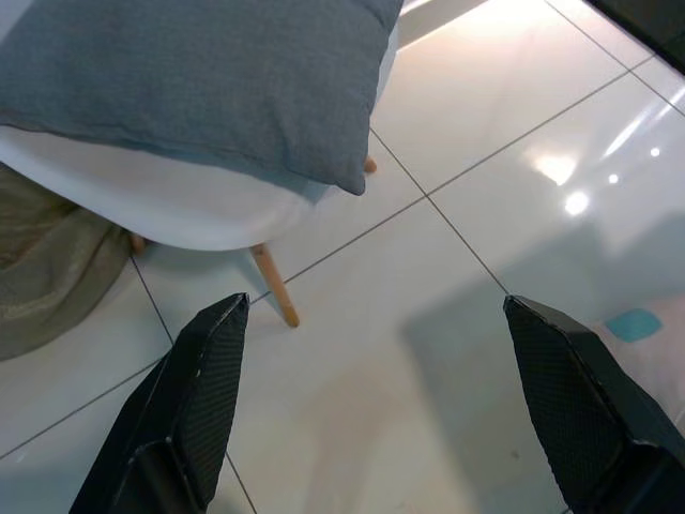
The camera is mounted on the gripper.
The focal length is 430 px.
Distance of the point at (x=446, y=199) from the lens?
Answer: ~86.8 cm.
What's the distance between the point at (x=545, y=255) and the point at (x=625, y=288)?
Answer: ~15.6 cm.
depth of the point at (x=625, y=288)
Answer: ~80.7 cm.
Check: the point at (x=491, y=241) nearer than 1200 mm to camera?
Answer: Yes.
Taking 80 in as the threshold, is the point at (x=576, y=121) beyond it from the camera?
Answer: No.
